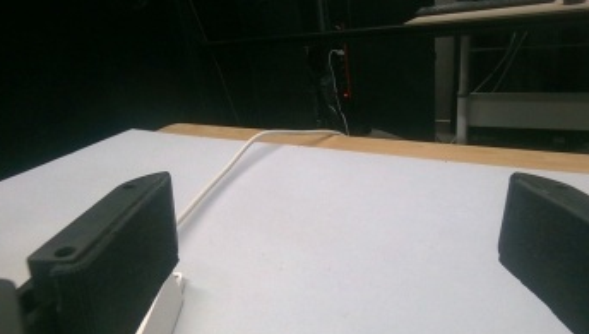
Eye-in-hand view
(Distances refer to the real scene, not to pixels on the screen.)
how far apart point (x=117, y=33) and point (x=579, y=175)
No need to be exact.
1014 mm.
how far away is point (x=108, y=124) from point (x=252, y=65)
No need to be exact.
770 mm.
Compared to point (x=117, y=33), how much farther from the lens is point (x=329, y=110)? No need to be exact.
1235 mm.
